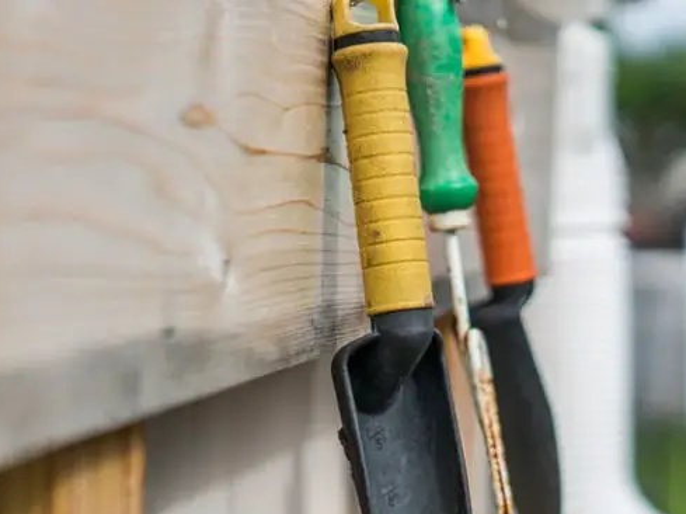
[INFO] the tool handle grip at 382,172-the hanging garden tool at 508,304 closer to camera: tool handle grip
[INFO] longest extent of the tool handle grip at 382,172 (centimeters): 13.1
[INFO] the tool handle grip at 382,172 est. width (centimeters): 2.7
